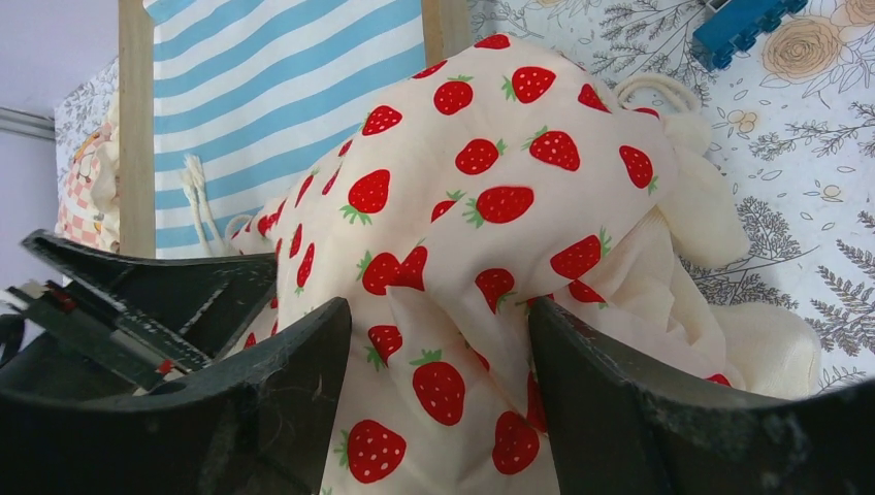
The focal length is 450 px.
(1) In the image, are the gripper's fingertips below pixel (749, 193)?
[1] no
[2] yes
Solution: [2] yes
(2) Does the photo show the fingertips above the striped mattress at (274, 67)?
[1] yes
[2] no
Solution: [2] no
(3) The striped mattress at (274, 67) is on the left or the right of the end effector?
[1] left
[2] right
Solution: [1] left
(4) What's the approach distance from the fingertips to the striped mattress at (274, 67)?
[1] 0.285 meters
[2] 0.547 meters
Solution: [1] 0.285 meters
